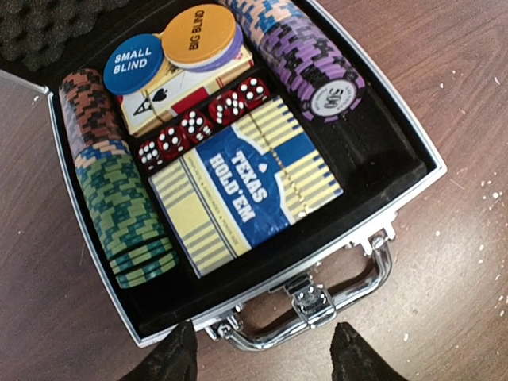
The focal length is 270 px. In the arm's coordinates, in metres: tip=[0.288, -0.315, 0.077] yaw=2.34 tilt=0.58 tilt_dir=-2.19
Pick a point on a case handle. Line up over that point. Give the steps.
Case handle: pixel (316, 307)
Going straight down, the gripper lands at: (275, 299)
Error right in the picture ≈ 0.023 m
Error up in the picture ≈ 0.000 m
Picture right, in the arm's axes = (cos(yaw), sin(yaw)) = (cos(2.34), sin(2.34)) = (-0.696, 0.718)
Picture up, in the arm's axes = (-sin(yaw), cos(yaw)) = (-0.718, -0.696)
Move = error right × picture right + error up × picture up = 0.023 × (-0.696, 0.718) + 0.000 × (-0.718, -0.696) = (-0.016, 0.017) m
Goal = tip + move = (0.288, -0.315) + (-0.016, 0.017) = (0.272, -0.298) m
Distance to move = √((-0.016)² + 0.017²) = 0.023 m
Lined up before moving (within 0.02 m)? 0.023 ≥ 0.02, so no
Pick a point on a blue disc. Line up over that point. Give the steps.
Blue disc: pixel (135, 63)
Going straight down, the gripper lands at: (275, 299)
Error right in the picture ≈ -0.089 m
Error up in the picture ≈ 0.149 m
Picture right, in the arm's axes = (cos(yaw), sin(yaw)) = (cos(2.34), sin(2.34)) = (-0.696, 0.718)
Picture up, in the arm's axes = (-sin(yaw), cos(yaw)) = (-0.718, -0.696)
Move = error right × picture right + error up × picture up = -0.089 × (-0.696, 0.718) + 0.149 × (-0.718, -0.696) = (-0.045, -0.168) m
Goal = tip + move = (0.288, -0.315) + (-0.045, -0.168) = (0.243, -0.483) m
Distance to move = √((-0.045)² + (-0.168)²) = 0.174 m
Lined up before moving (within 0.02 m)? 0.174 ≥ 0.02, so no
